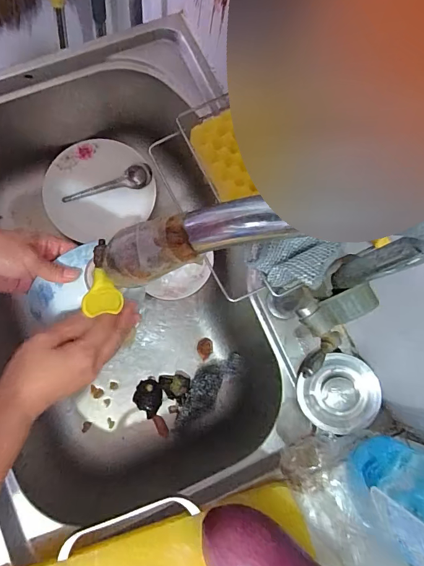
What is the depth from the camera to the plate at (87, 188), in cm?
63.9
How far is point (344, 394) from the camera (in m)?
0.402
